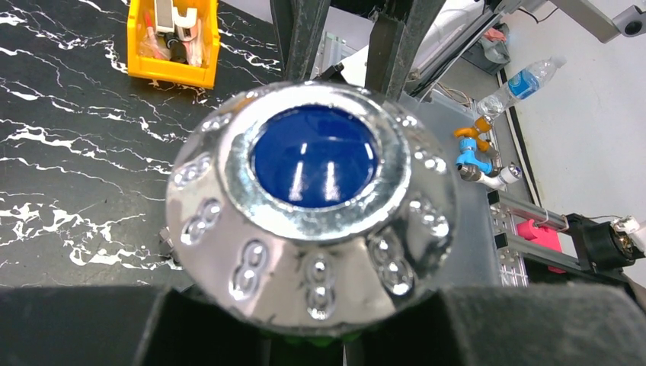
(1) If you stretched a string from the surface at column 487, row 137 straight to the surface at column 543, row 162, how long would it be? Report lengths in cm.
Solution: 188.0cm.
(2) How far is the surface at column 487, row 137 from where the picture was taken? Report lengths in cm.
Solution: 86.1cm.
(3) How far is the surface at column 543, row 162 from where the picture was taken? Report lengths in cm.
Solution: 233.1cm.
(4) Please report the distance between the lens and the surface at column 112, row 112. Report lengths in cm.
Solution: 45.8cm.
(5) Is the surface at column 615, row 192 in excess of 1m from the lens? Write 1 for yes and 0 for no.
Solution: 1
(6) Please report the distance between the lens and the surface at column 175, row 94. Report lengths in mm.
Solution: 515mm.
